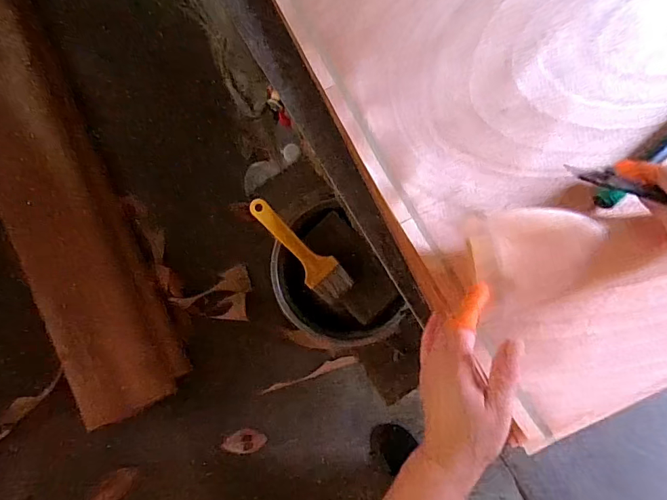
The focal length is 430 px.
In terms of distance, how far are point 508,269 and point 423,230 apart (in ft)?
0.311

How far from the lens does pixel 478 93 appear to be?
18.80 inches

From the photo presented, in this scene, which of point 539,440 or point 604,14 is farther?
point 604,14

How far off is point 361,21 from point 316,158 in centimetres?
16.1

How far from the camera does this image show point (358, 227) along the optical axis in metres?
0.491

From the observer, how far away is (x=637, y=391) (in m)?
0.431

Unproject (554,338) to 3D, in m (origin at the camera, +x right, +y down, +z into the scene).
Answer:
(0.220, 0.089, 0.446)

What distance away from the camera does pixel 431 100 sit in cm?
47.9

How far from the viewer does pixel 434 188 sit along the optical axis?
0.461 metres

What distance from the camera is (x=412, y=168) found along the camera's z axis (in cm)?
46.5

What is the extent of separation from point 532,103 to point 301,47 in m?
0.260

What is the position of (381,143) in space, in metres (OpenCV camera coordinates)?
(0.053, -0.116, 0.471)

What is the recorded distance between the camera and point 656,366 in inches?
17.25

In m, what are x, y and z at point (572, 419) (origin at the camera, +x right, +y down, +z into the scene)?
(0.226, 0.160, 0.423)

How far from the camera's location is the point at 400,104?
0.479 meters

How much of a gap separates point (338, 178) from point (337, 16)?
184mm

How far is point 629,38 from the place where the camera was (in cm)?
48.3

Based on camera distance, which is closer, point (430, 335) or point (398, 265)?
point (430, 335)

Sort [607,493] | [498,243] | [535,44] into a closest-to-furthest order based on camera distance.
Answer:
[498,243], [607,493], [535,44]

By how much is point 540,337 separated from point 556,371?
35 mm

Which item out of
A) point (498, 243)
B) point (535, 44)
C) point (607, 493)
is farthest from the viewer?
point (535, 44)

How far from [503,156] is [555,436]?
0.279 meters

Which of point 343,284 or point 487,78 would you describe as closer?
point 487,78
